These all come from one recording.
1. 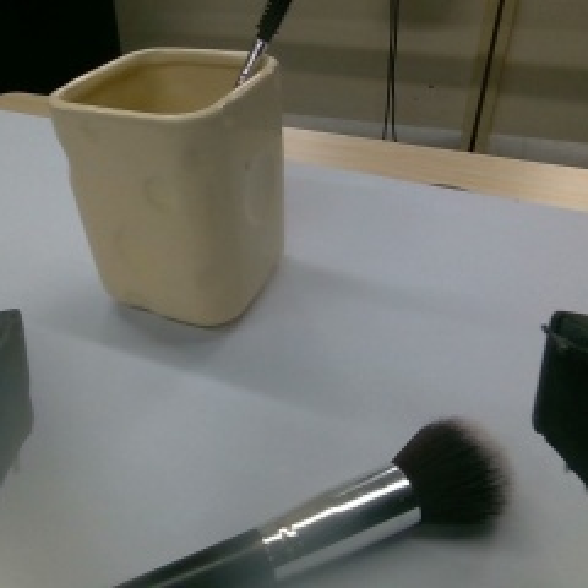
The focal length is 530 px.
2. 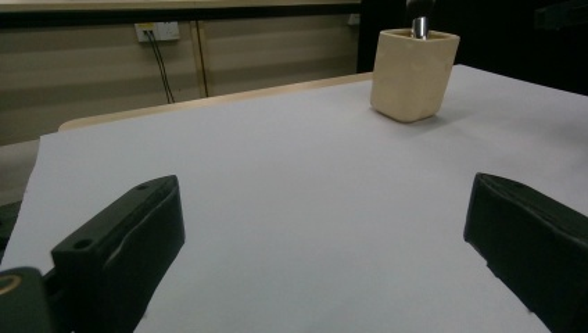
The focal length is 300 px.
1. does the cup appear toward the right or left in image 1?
Left.
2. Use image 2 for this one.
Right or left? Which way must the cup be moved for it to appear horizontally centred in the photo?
Left.
